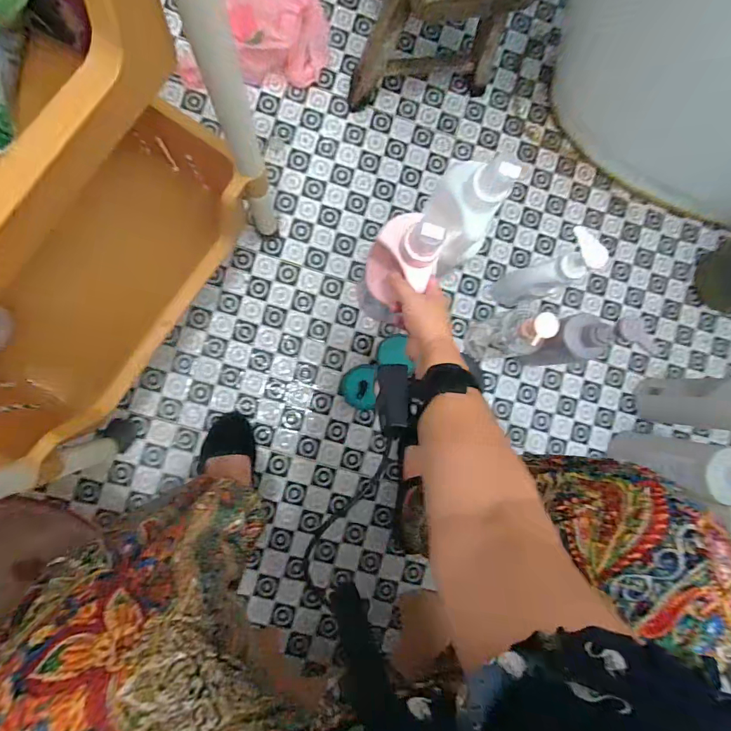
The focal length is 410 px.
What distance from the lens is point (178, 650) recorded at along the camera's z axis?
0.26 m

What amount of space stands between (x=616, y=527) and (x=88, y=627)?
341mm

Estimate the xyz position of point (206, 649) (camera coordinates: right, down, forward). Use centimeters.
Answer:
(-11.2, 20.0, 28.9)

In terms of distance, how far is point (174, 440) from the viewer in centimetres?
64.2

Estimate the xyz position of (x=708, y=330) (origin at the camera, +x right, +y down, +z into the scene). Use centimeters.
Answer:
(64.5, -6.5, 76.9)

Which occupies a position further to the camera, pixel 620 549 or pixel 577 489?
pixel 577 489

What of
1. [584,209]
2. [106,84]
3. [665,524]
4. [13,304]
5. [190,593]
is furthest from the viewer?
[584,209]

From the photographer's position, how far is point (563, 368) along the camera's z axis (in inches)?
28.63

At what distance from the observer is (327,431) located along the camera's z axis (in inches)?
26.39

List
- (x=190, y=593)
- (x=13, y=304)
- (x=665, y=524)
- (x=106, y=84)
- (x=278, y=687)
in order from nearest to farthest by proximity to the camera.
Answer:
(x=106, y=84) < (x=665, y=524) < (x=190, y=593) < (x=13, y=304) < (x=278, y=687)

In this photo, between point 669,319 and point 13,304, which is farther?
point 669,319

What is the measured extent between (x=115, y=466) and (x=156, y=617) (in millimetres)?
439

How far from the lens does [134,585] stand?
0.894ft

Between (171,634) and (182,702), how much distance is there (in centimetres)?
3.9

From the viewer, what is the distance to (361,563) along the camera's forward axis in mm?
665

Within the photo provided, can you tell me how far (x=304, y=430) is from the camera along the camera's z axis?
2.167 ft

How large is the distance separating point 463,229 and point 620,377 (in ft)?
1.52

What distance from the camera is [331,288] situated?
2.230 feet

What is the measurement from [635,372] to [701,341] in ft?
0.49

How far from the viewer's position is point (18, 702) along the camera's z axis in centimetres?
20.0

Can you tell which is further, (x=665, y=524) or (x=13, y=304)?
(x=13, y=304)

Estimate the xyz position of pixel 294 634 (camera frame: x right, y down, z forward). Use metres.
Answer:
(-0.111, 0.421, 0.640)

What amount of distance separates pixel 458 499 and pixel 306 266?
482 millimetres
